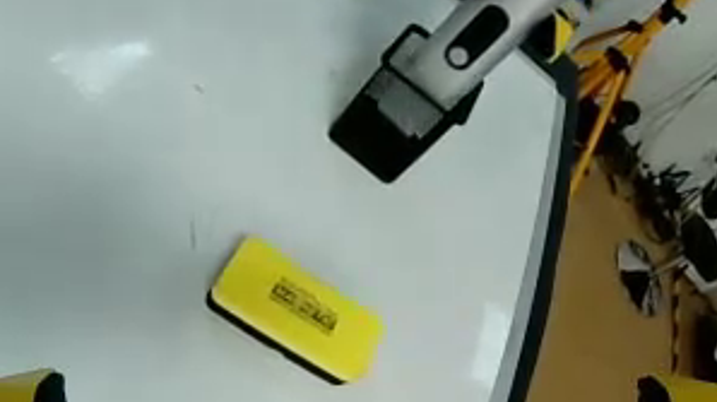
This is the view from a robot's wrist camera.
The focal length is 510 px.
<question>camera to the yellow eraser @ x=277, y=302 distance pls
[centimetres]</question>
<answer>Maybe 30.2 cm.</answer>
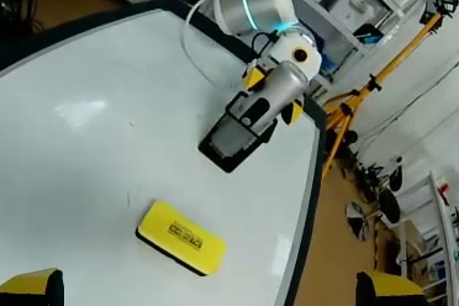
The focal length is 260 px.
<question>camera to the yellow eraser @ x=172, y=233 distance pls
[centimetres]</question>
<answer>Maybe 30.2 cm.</answer>
